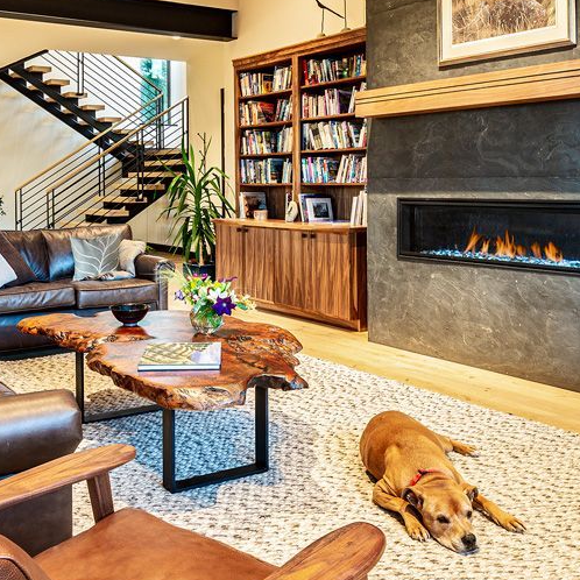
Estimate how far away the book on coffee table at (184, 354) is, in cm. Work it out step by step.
Edge pixels: (138, 359), (221, 357)
True size ≈ 32.2 cm
Size in the image = √((221 - 138)² + (359 - 357)²) = 83 px
Focal length ≈ 790 px
Distance = focal length × true size / size in the image = 790 × 32.2 / 83 = 306.5 cm
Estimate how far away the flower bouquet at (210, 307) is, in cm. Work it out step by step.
Edge pixels: (179, 299), (251, 299)
True size ≈ 31.4 cm
Size in the image = 251 - 179 = 72 px
Distance = focal length × true size / size in the image = 790 × 31.4 / 72 = 344.5 cm
